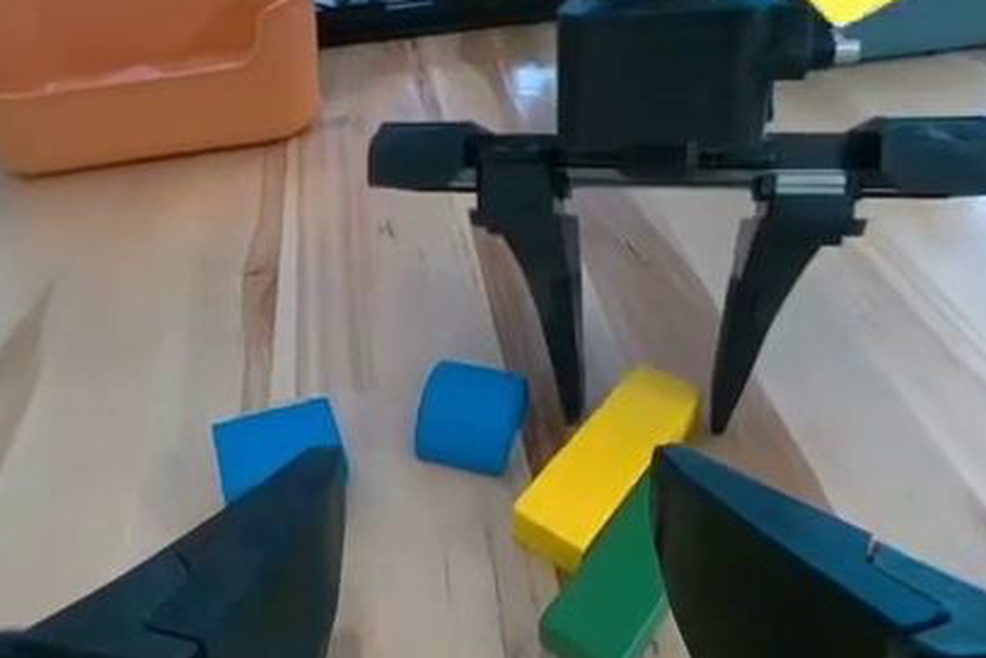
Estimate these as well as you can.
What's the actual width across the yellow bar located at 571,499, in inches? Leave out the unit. 0.9
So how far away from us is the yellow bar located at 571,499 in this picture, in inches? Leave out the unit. 9.0
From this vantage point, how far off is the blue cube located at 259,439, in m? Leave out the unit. 0.246
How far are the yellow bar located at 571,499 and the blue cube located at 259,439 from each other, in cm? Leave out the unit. 9.7
